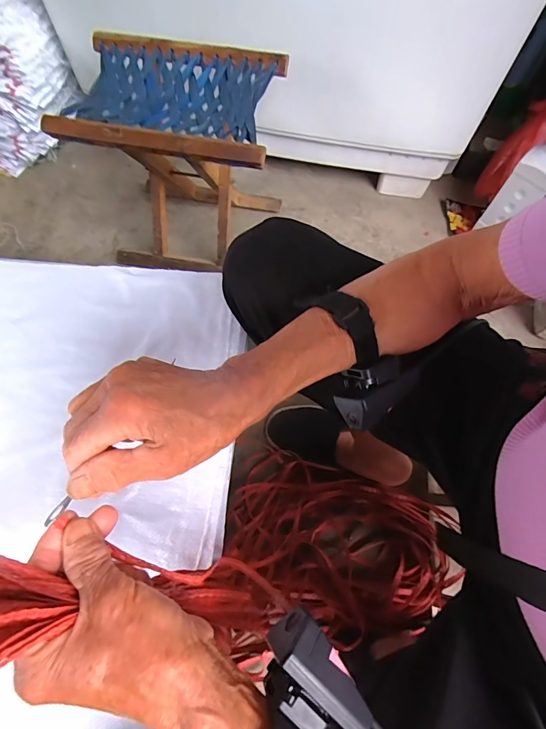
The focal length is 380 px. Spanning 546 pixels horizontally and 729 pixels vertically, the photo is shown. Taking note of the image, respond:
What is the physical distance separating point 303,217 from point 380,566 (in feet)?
2.217

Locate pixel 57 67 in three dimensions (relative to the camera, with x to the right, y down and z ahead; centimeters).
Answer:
(-43.9, -60.6, 78.3)

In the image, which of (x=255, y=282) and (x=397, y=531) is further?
(x=397, y=531)

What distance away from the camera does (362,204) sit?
2.746ft

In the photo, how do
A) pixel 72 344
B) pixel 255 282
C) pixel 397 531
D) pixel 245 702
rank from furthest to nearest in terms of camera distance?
pixel 397 531
pixel 72 344
pixel 255 282
pixel 245 702

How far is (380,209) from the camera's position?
2.750ft

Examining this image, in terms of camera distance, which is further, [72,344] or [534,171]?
[534,171]

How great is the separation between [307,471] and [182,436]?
42.3 cm

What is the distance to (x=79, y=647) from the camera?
0.179 metres

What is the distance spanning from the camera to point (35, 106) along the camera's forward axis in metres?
0.783

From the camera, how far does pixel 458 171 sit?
2.728 ft

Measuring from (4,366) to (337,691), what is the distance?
431 mm

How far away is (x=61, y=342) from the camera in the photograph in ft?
1.420

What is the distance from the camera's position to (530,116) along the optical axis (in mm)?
732

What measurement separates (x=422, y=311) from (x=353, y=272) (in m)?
0.070

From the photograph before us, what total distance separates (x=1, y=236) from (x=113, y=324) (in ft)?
1.942

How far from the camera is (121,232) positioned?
2.696ft

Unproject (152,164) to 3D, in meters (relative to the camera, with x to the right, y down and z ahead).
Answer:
(-0.206, -0.342, 0.657)

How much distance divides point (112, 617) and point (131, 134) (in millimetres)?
570

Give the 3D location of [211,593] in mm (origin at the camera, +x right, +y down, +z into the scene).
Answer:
(-43, 158, 266)

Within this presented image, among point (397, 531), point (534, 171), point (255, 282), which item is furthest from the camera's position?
point (534, 171)

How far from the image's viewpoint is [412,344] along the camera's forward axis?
1.029 ft

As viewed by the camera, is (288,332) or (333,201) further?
(333,201)
